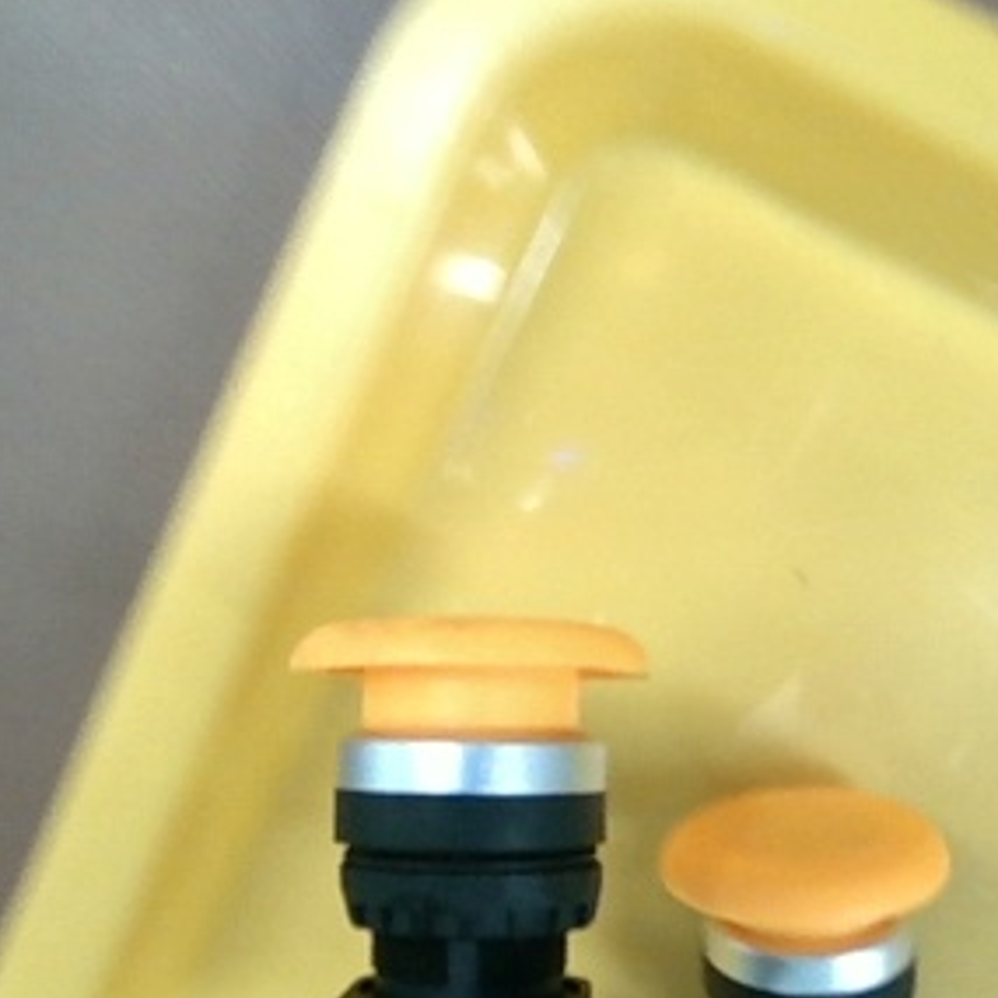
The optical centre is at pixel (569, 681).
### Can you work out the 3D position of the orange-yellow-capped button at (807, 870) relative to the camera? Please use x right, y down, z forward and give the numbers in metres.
(0.031, 0.024, 0.176)

